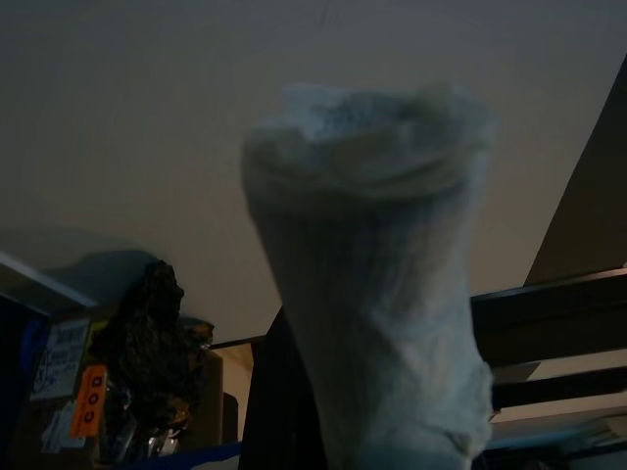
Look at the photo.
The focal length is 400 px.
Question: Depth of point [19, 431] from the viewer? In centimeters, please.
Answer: 44.4 centimeters, roughly.

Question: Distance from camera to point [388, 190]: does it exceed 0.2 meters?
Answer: Nope

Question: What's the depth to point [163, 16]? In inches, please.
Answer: That's 9.7 inches.

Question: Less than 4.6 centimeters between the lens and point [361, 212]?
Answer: Nope

